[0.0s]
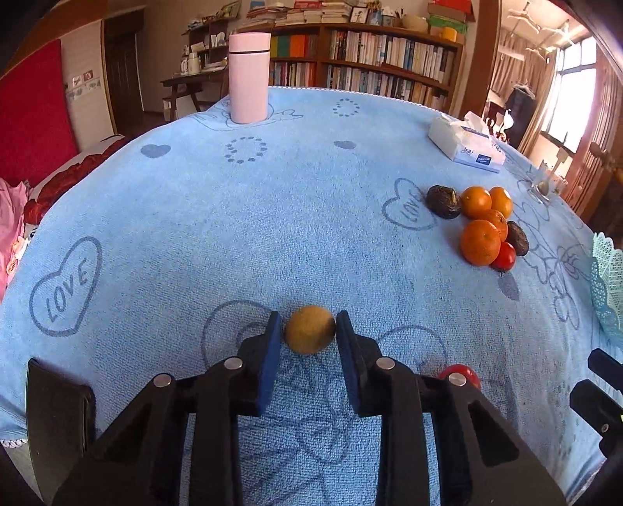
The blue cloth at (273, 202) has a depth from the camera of 19.8 cm.
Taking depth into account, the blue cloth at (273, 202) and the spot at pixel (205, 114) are 25.2 cm apart.
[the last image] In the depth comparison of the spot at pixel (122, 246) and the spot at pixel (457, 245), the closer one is the spot at pixel (122, 246).
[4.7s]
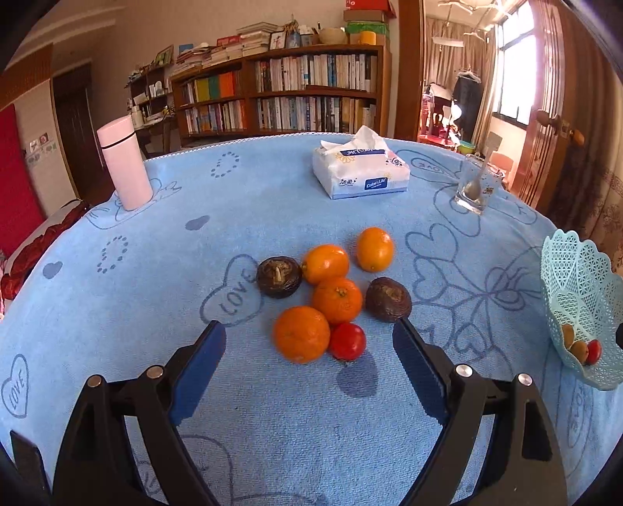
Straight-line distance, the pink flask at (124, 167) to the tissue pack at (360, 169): 36.3 cm.
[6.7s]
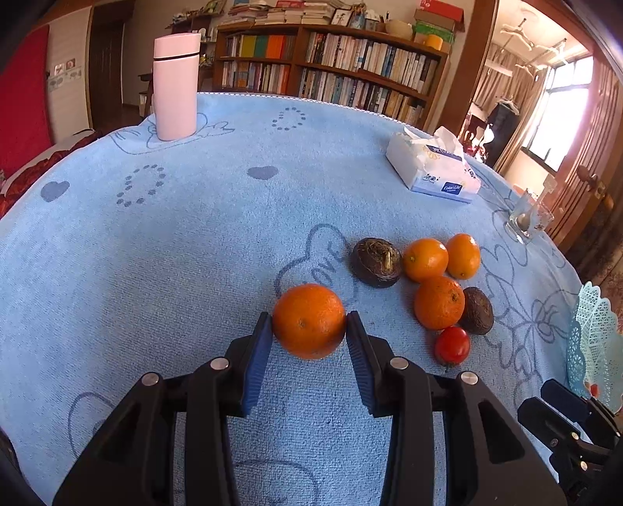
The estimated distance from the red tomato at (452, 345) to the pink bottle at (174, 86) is 39.3 cm.
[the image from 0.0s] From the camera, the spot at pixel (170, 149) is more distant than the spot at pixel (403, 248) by 3.2 cm.
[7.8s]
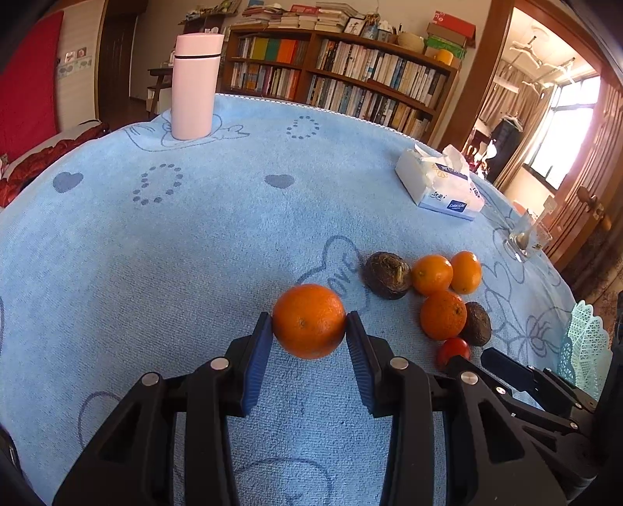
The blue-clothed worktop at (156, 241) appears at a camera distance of 15.4 cm.
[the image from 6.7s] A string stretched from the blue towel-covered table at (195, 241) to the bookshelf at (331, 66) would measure 138.0 cm.
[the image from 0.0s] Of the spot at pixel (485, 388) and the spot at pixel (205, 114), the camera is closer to the spot at pixel (485, 388).
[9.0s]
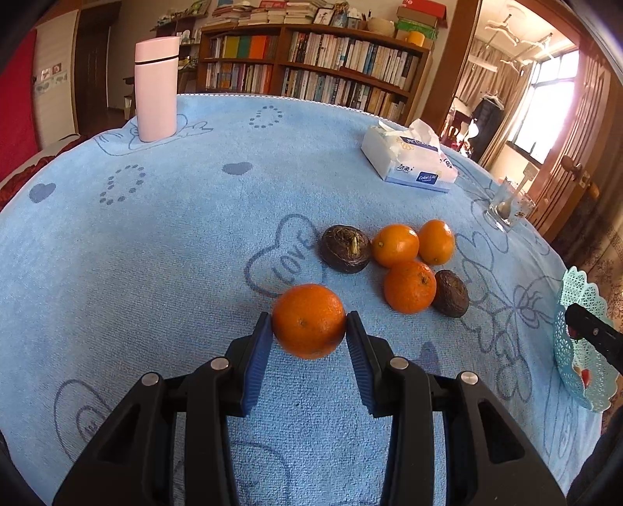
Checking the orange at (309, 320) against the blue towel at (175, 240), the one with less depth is the orange.
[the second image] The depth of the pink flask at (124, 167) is 27.7 cm.
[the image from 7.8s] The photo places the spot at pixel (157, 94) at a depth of 185.5 cm.
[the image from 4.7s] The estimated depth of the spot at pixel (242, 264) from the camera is 23.0 cm.
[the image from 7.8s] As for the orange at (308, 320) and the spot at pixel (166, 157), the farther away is the spot at pixel (166, 157).
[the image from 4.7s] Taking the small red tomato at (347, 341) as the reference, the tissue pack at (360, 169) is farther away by 14.2 cm.
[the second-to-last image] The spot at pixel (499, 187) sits 322.3 cm from the camera.
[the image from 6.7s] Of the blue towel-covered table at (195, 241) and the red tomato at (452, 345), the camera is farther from the blue towel-covered table.
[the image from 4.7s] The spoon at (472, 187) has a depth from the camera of 29.0 cm.
